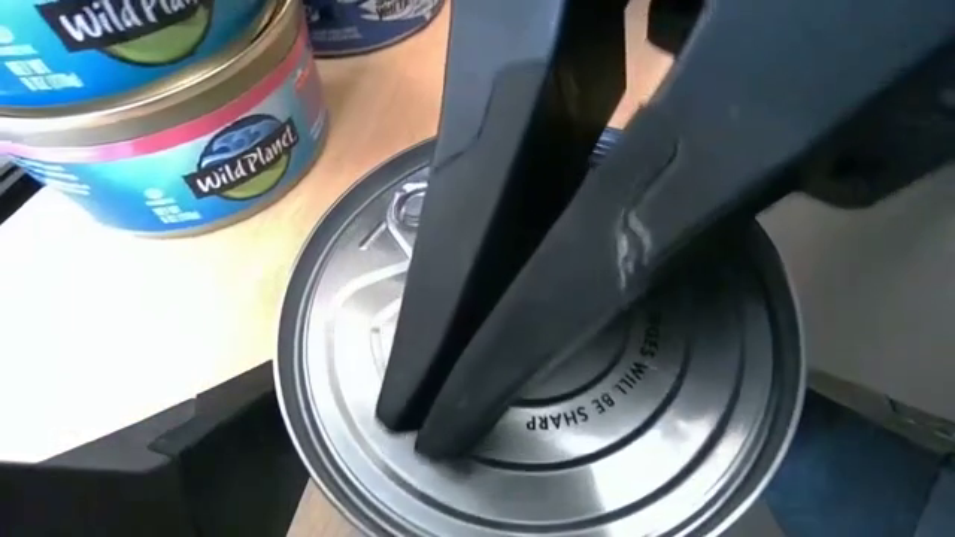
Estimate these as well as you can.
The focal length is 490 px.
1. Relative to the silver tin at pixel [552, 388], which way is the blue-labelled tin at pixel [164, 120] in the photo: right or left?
Left
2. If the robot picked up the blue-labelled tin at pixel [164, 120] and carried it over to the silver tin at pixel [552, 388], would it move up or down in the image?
Down
